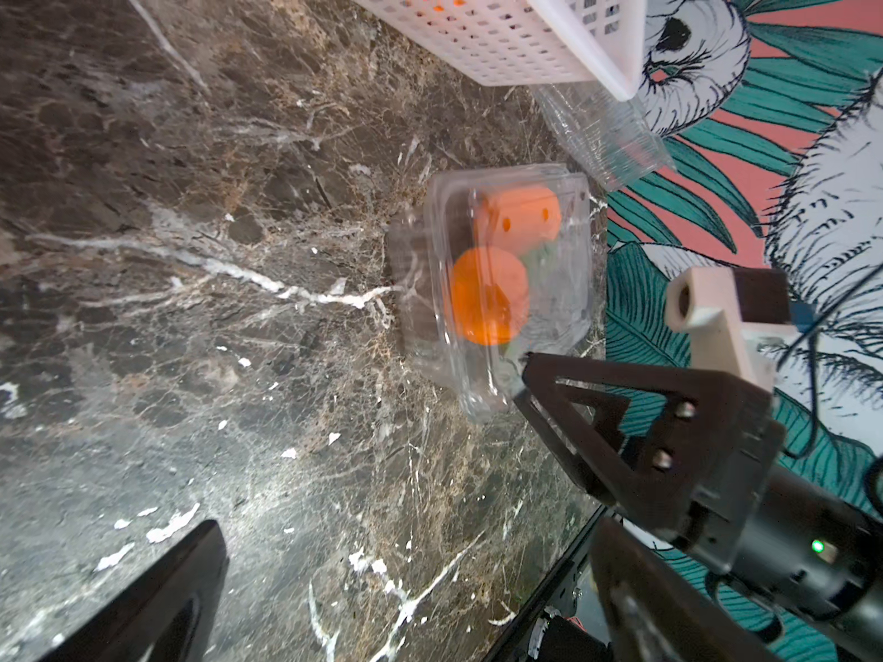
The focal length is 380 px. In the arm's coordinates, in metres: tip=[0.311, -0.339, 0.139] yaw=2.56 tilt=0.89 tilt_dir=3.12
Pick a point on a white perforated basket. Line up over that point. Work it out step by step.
White perforated basket: at (509, 43)
Going straight down, the gripper lands at: (223, 431)
Error right in the picture ≈ 0.133 m
Error up in the picture ≈ 0.194 m
Picture right, in the arm's axes = (cos(yaw), sin(yaw)) = (cos(2.56), sin(2.56)) = (-0.836, 0.549)
Picture up, in the arm's axes = (-sin(yaw), cos(yaw)) = (-0.549, -0.836)
Move = error right · picture right + error up · picture up = 0.133 · (-0.836, 0.549) + 0.194 · (-0.549, -0.836) = (-0.218, -0.089) m
Target = tip + move = (0.311, -0.339) + (-0.218, -0.089) = (0.093, -0.428) m
Distance to move = √((-0.218)² + (-0.089)²) = 0.235 m
Lined up already (within 0.02 m)? 0.235 ≥ 0.02, so no
